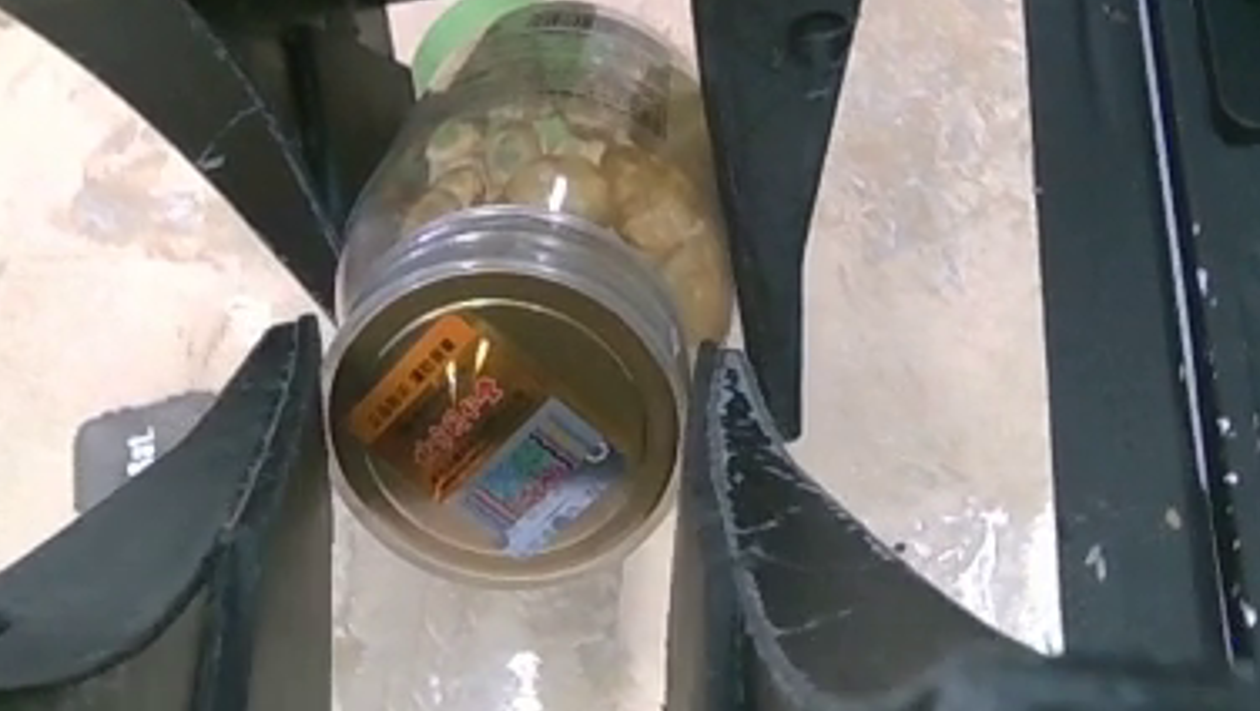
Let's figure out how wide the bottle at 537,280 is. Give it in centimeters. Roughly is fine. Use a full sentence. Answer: The bottle at 537,280 has a width of 4 cm.
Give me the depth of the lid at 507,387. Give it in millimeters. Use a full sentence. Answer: The range from the camera to the lid at 507,387 is 136 mm.
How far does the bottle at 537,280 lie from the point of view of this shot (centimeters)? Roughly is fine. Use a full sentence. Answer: The camera sees the bottle at 537,280 at a depth of 13 cm.
